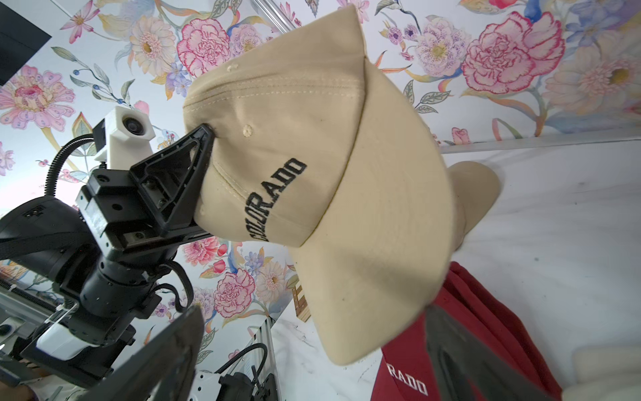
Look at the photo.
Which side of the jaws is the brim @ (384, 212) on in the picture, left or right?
Right.
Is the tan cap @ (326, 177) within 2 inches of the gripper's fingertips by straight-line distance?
No.
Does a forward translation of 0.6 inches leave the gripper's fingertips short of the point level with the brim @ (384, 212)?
Yes.
